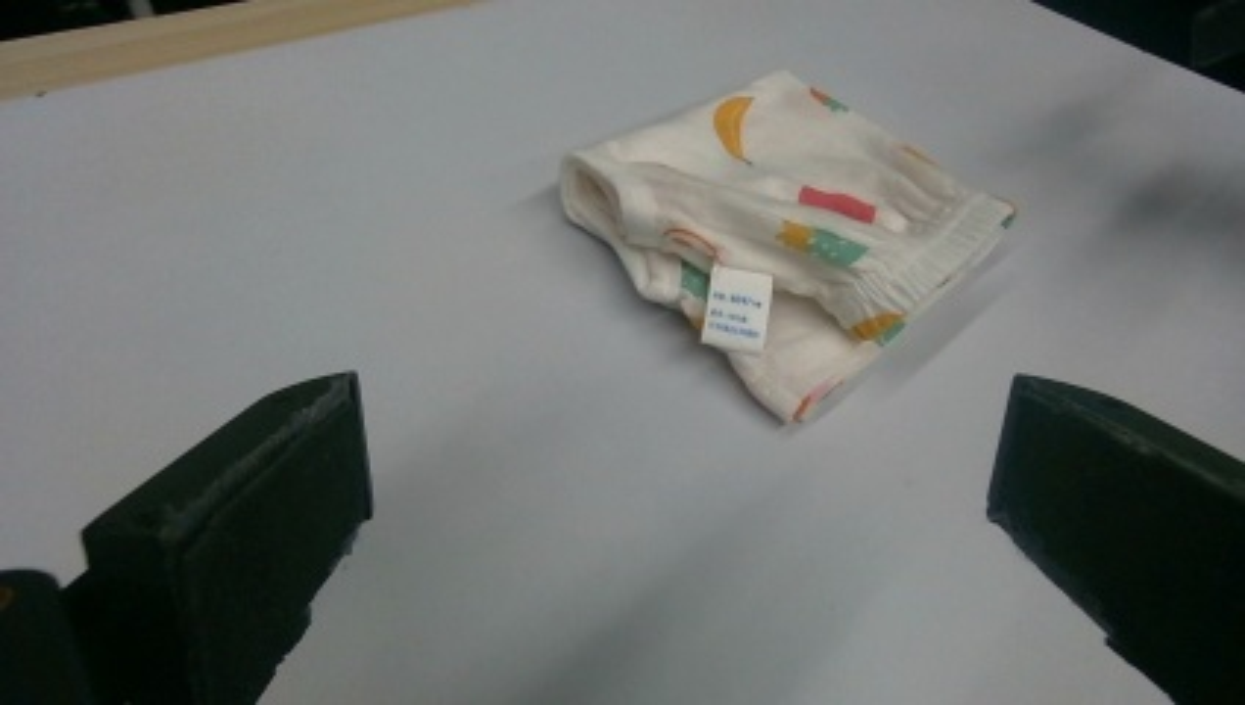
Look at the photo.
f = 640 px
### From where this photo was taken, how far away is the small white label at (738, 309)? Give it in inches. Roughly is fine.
About 8 in.

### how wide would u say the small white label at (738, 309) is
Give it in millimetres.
About 21 mm.

